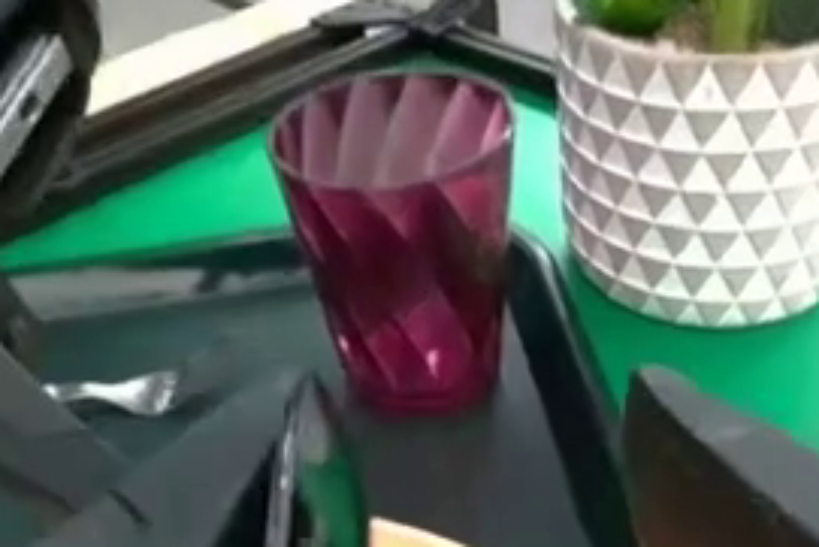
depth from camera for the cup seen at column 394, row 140 15.4 inches.
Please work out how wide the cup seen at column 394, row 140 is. 2.9 inches.
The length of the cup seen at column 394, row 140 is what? 5.2 inches.
